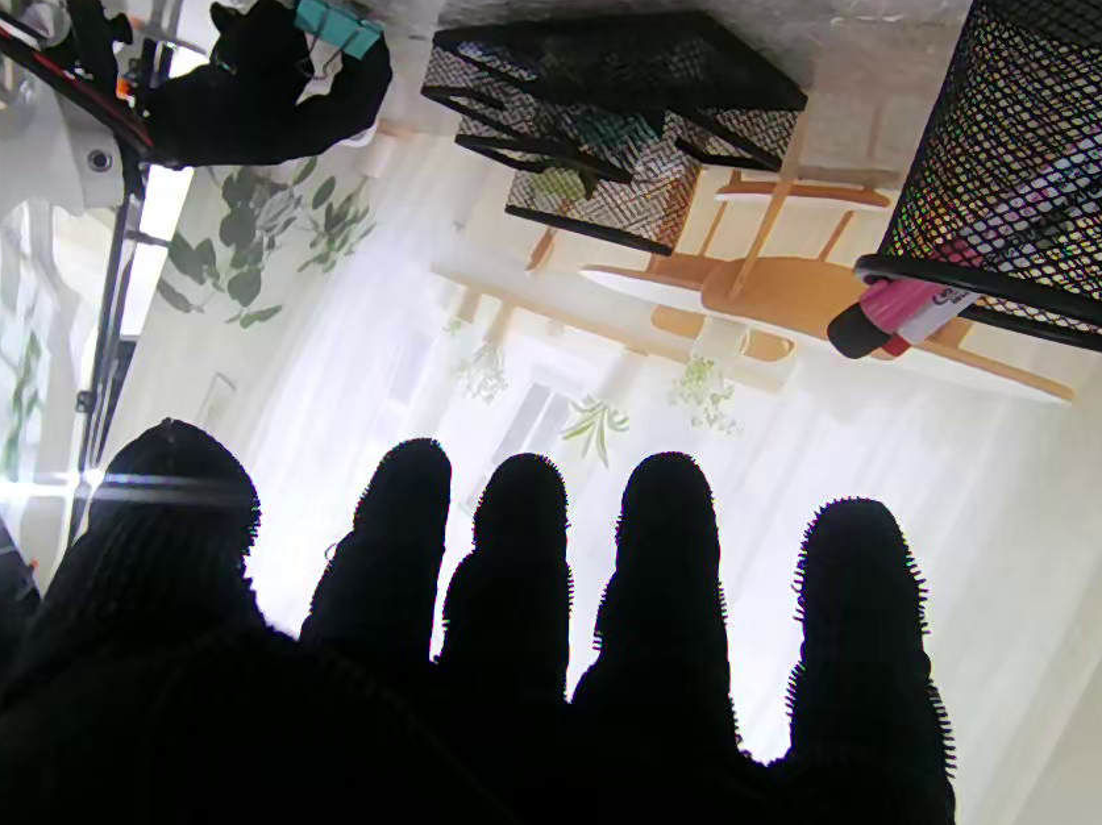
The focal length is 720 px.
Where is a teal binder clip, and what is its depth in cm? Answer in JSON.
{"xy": [339, 24], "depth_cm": 46.8}
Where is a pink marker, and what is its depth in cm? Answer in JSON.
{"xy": [1068, 195], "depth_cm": 18.5}
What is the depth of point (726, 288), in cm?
59.8
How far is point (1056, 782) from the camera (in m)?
0.369
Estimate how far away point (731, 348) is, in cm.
57.2
